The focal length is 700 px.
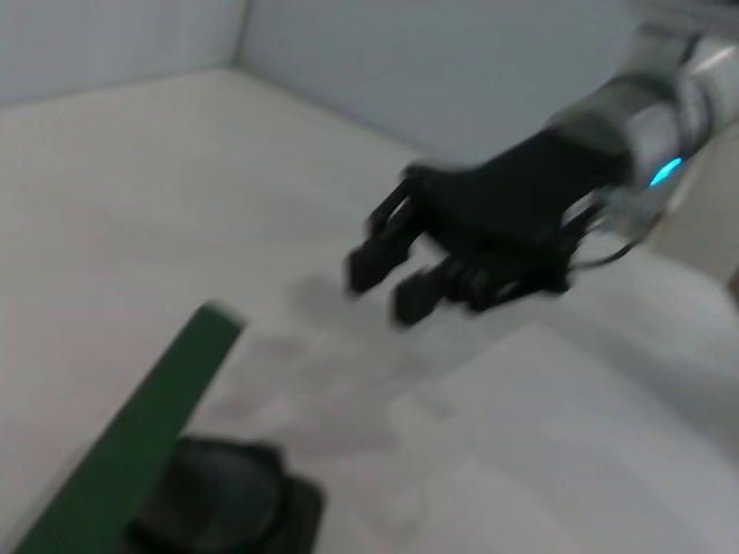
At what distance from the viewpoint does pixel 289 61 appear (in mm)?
754

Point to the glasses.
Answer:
[221, 498]

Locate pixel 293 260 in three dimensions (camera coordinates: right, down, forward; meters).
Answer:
(-0.047, -0.014, 0.485)

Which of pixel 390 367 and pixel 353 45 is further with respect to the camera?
pixel 353 45

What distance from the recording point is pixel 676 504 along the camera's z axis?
385 millimetres

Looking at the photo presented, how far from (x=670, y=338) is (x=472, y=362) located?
0.701ft

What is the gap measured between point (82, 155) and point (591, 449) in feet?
1.282

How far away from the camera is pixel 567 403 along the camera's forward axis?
438mm

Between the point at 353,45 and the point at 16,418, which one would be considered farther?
the point at 353,45

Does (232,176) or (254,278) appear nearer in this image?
(254,278)

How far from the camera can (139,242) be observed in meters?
0.438

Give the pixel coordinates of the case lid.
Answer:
[128,439]

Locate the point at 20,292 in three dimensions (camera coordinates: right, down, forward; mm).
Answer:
(-175, 6, 363)

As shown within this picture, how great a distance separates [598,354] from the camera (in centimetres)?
50.3

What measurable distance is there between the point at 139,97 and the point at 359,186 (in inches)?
8.24

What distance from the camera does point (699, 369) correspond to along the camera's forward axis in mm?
536

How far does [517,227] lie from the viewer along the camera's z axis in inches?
11.97

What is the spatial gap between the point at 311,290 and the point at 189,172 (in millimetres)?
153

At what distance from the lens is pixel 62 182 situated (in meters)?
0.464
